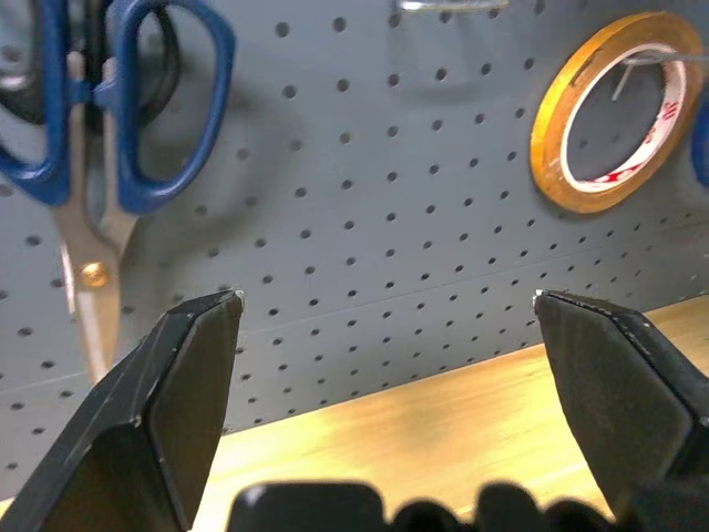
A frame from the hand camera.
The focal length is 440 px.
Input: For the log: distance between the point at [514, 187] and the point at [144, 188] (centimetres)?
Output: 21.1 centimeters
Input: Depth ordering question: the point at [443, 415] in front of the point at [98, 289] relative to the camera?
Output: no
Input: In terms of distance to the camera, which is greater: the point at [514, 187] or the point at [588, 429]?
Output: the point at [514, 187]
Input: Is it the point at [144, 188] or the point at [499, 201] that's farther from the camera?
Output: the point at [499, 201]
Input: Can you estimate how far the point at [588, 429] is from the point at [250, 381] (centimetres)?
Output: 24.7 centimeters
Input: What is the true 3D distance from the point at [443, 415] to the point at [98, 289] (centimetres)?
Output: 23.4 centimeters
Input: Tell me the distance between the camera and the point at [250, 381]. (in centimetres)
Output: 29.7 centimeters
